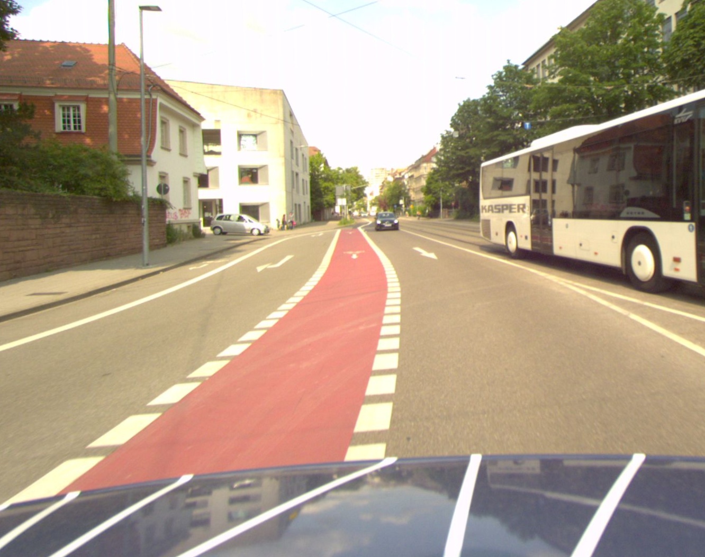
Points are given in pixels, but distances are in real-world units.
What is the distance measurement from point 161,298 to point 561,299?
8.93 meters

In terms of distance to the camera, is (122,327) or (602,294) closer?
(602,294)

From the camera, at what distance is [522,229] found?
12310 millimetres

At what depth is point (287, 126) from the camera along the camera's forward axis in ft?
165

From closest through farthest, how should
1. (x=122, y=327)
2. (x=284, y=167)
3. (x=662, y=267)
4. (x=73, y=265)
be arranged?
1. (x=662, y=267)
2. (x=122, y=327)
3. (x=73, y=265)
4. (x=284, y=167)

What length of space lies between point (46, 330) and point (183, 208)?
2345 centimetres

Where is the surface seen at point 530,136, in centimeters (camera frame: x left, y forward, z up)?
(-1556, 3869, 1224)

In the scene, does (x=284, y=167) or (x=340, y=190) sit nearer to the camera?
(x=284, y=167)

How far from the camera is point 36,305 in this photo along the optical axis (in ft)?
40.1

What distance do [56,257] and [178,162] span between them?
14862 mm

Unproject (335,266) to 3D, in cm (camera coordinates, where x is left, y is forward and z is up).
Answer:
(33, 1598, 42)

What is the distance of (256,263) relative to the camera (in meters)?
19.0

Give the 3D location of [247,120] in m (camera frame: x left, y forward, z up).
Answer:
(9.36, 48.51, 15.20)

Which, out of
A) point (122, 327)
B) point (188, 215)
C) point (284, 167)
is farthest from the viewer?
point (284, 167)

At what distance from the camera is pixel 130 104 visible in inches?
1052

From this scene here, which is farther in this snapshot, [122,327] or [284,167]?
[284,167]

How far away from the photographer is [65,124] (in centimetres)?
2918

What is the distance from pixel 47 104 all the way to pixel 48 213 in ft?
41.5

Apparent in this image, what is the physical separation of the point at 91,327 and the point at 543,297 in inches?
310

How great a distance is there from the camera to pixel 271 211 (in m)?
49.8

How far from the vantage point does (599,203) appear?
8.68m

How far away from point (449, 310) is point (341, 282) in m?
4.78

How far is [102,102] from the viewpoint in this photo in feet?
87.6
